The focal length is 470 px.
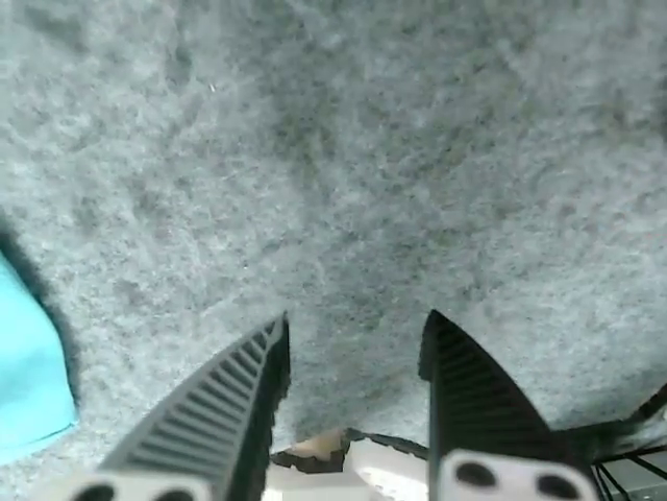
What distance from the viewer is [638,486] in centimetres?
26.2

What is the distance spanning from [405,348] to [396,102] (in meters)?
0.105

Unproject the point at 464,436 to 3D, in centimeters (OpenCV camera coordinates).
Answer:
(2.3, 3.3, 8.4)

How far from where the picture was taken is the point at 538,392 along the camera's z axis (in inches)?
8.74

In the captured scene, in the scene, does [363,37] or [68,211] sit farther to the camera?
[68,211]

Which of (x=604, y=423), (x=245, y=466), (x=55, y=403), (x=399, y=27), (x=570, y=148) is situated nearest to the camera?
(x=245, y=466)

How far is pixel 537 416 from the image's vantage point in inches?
3.47

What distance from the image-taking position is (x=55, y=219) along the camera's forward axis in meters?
0.142

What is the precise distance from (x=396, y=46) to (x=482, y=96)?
0.027 m

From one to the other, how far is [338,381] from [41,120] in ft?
0.478

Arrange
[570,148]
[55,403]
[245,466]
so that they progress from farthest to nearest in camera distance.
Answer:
1. [55,403]
2. [570,148]
3. [245,466]

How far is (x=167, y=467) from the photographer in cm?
7.7

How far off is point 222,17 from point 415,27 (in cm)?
4.5

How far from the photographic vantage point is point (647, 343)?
201mm

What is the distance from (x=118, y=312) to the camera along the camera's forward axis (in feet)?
0.555

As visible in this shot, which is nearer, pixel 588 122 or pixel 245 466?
pixel 245 466

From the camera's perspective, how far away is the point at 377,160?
13.5 cm

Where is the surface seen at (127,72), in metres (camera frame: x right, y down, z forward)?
(-0.050, -0.044, 0.115)

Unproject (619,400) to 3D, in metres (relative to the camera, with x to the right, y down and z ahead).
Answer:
(0.140, 0.072, 0.231)

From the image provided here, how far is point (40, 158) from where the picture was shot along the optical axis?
129mm

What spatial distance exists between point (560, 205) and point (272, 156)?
0.091 metres

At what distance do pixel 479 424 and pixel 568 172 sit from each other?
0.290ft

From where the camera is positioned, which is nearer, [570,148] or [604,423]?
[570,148]
